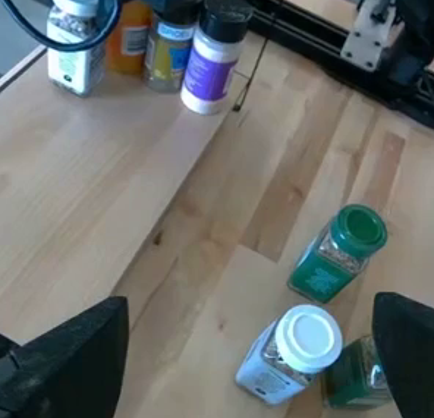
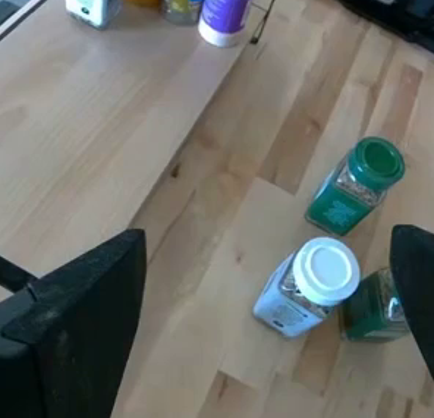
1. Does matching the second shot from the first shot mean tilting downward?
yes
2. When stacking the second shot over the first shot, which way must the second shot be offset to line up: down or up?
down
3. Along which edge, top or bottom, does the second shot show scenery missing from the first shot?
bottom
